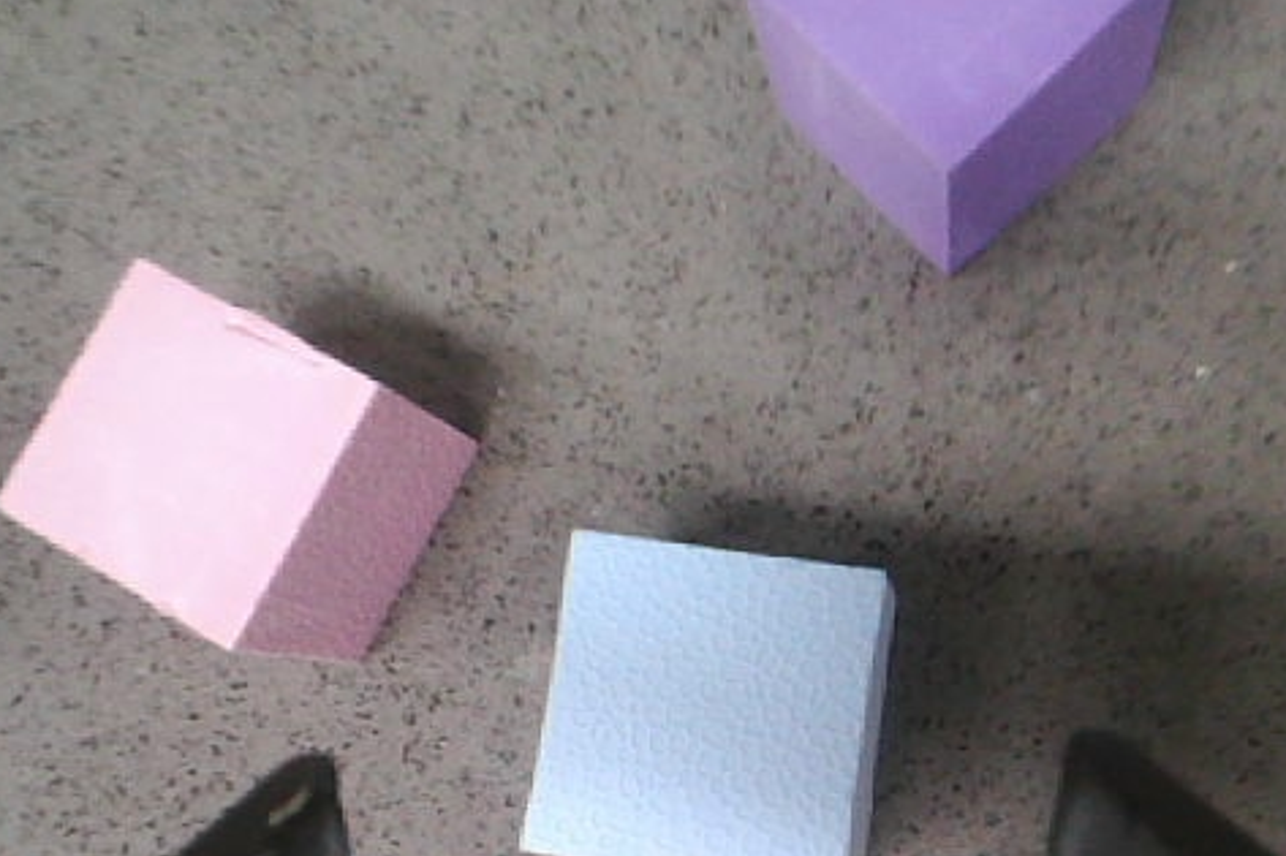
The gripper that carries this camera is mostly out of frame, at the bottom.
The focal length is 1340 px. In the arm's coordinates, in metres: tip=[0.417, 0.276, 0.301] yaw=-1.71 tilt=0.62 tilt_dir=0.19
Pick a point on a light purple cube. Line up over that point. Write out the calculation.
Light purple cube: pixel (961, 14)
Going straight down, the gripper lands at: (920, 809)
Gap right in the picture ≈ 0.022 m
Gap up in the picture ≈ 0.147 m
Picture right, in the arm's axes = (cos(yaw), sin(yaw)) = (cos(-1.71), sin(-1.71)) = (-0.139, -0.990)
Picture up, in the arm's axes = (-sin(yaw), cos(yaw)) = (0.990, -0.139)
Move = gap right × picture right + gap up × picture up = 0.022 × (-0.139, -0.990) + 0.147 × (0.990, -0.139) = (0.142, -0.042) m
New position = tip + move = (0.417, 0.276) + (0.142, -0.042) = (0.559, 0.234) m
Distance to move = √(0.142² + (-0.042)²) = 0.148 m
Already lined up (within 0.02 m)? 0.148 ≥ 0.02, so no
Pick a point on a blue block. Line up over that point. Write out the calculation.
Blue block: pixel (719, 675)
Going straight down, the gripper lands at: (920, 809)
Gap right in the picture ≈ -0.028 m
Gap up in the picture ≈ 0.024 m
Picture right, in the arm's axes = (cos(yaw), sin(yaw)) = (cos(-1.71), sin(-1.71)) = (-0.139, -0.990)
Picture up, in the arm's axes = (-sin(yaw), cos(yaw)) = (0.990, -0.139)
Move = gap right × picture right + gap up × picture up = -0.028 × (-0.139, -0.990) + 0.024 × (0.990, -0.139) = (0.028, 0.024) m
New position = tip + move = (0.417, 0.276) + (0.028, 0.024) = (0.445, 0.300) m
Distance to move = √(0.028² + 0.024²) = 0.037 m
Already lined up (within 0.02 m)? 0.037 ≥ 0.02, so no
